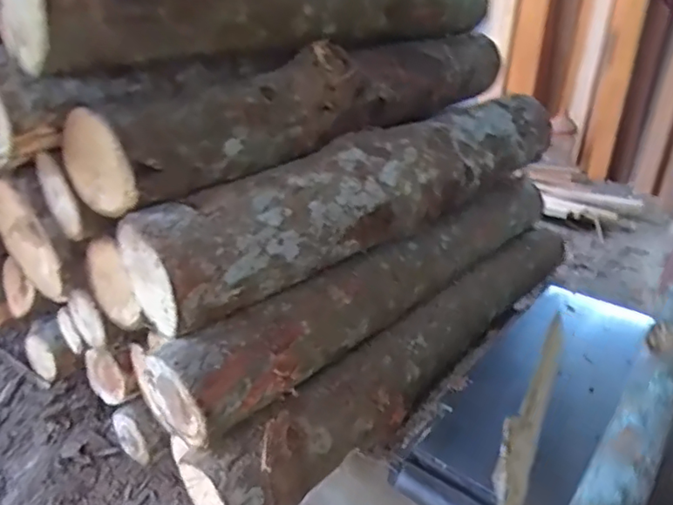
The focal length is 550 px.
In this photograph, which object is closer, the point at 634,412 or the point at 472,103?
the point at 634,412

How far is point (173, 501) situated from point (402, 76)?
1.13 metres

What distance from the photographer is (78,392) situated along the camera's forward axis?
144.3 cm

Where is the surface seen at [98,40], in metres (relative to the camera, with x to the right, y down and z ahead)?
(-0.313, -0.278, 0.722)

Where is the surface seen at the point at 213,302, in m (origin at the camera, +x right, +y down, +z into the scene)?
(-0.184, 0.075, 0.820)

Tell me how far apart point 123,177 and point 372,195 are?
424 millimetres

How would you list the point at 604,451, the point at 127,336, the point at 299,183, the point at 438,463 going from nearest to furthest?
the point at 604,451, the point at 438,463, the point at 299,183, the point at 127,336

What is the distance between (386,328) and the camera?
3.518 feet

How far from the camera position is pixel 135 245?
0.82 metres

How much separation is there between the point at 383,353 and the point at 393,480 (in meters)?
0.24

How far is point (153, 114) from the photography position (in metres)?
0.79

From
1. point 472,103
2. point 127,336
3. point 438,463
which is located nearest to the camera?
point 438,463

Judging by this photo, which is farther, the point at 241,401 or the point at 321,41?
the point at 321,41

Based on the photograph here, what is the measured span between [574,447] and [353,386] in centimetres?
36.9

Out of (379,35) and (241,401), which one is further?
(379,35)

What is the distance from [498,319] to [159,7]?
95.6 cm

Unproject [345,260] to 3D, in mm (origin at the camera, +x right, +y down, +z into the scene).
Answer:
(17, 15, 1014)

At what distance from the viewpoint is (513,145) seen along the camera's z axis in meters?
1.31

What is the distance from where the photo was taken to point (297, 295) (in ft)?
3.07

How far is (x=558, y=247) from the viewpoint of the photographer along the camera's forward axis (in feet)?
4.88

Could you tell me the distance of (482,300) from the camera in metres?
1.22

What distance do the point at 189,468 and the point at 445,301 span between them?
61.3 centimetres

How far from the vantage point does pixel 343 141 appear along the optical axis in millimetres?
1069
